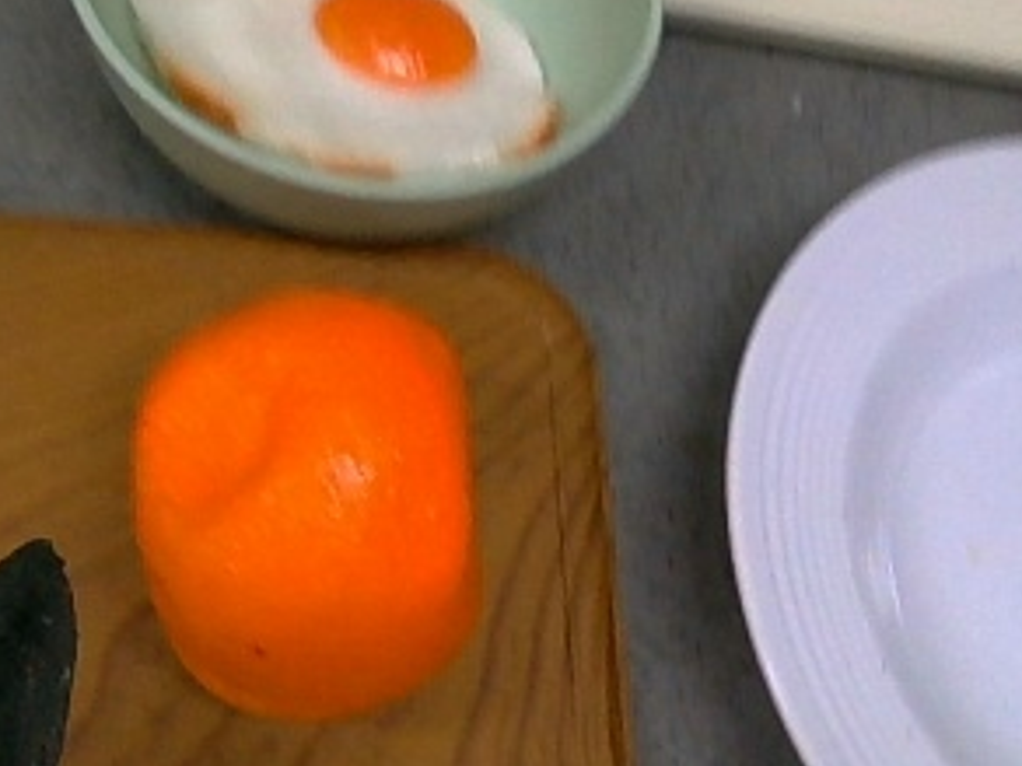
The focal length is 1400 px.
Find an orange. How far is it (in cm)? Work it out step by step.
Location: (302, 428)
Edges: (289, 291), (318, 720)
Apparent size = √((318 − 289)² + (720 − 291)²) = 430 px
Physical size ≈ 7.3 cm
Depth = focal length × physical size ÷ apparent size = 1400 × 7.3 ÷ 430 = 23.8 cm
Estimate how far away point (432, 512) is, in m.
0.23
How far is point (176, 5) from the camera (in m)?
0.32
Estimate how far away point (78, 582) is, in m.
0.27
